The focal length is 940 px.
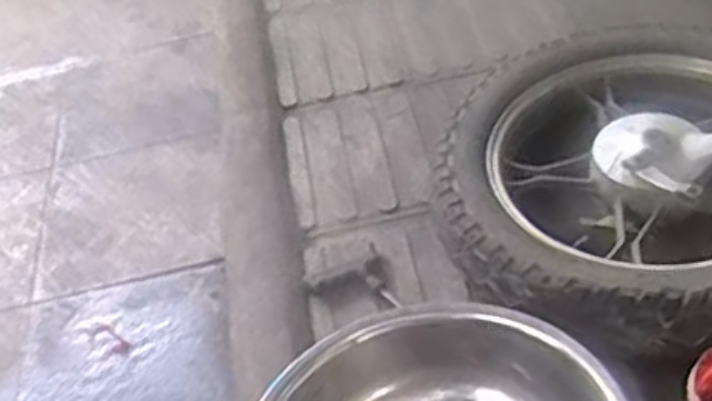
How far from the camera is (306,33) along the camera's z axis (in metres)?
1.684

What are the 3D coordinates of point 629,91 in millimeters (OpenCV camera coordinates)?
(390, -156, 1322)

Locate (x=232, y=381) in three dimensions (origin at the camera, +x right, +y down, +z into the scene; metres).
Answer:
(-0.146, 0.215, 1.135)

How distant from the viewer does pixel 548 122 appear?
1319mm

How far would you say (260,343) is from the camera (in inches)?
45.46

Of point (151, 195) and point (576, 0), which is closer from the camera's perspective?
point (151, 195)

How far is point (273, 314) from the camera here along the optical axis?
1.194m

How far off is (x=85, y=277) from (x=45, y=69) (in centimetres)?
54.8

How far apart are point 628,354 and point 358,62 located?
776mm

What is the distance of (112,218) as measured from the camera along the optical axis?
1.405 m

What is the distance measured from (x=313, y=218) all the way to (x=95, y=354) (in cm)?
33.4

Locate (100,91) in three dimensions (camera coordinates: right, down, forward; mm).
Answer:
(-434, -185, 1660)

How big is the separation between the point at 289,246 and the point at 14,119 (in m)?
0.613

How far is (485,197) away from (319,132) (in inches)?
15.38

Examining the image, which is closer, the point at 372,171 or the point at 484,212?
the point at 484,212

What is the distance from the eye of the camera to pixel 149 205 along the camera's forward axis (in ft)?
4.641

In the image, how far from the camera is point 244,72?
5.196 ft

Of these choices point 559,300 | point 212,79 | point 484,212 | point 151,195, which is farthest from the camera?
point 212,79

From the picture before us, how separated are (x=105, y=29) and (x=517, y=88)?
85.4 cm

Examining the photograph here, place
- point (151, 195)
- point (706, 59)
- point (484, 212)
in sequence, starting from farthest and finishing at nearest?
point (151, 195), point (706, 59), point (484, 212)

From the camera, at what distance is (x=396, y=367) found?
97.4cm

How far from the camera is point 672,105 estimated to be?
1297 mm

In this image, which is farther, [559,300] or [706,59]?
[706,59]
